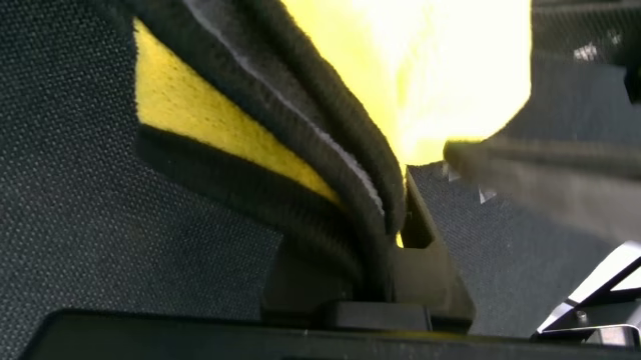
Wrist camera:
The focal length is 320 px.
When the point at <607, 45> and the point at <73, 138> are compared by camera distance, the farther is the point at <607, 45>.
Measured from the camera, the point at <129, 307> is 4.3 inches away.
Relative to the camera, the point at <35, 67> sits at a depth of 3.6 inches.
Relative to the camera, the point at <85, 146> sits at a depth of 3.8 inches.
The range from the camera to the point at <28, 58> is 3.5 inches.
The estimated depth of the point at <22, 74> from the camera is 3.5 inches.
